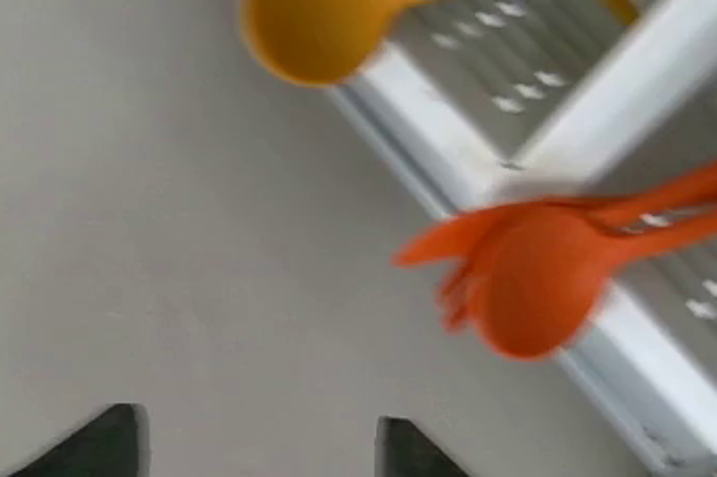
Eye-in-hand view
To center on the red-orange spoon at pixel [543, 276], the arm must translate right.
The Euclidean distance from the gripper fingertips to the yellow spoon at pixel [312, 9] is 0.14 metres.
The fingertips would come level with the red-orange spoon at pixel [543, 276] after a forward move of 0.07 metres.
